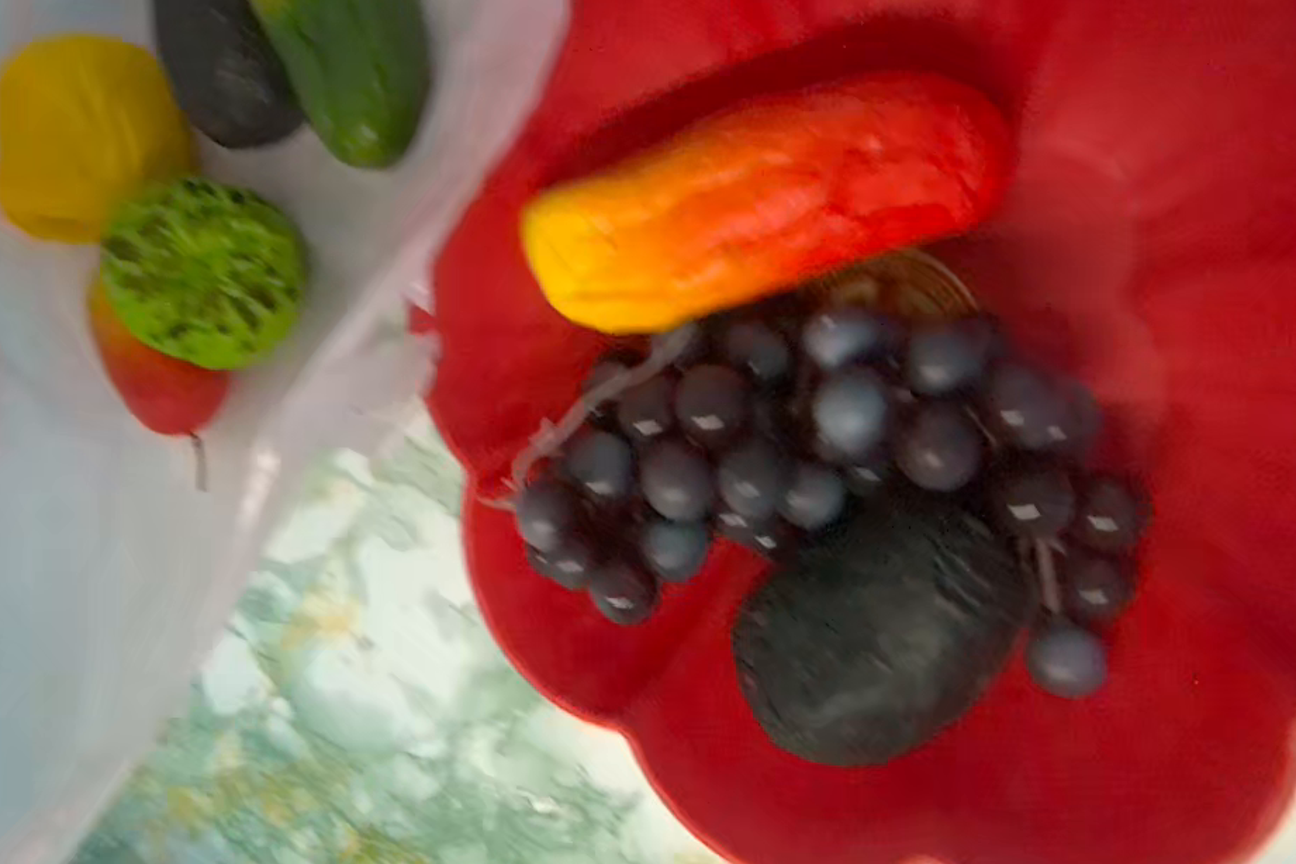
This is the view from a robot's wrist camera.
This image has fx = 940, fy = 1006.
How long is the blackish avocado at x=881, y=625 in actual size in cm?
7.1 cm.
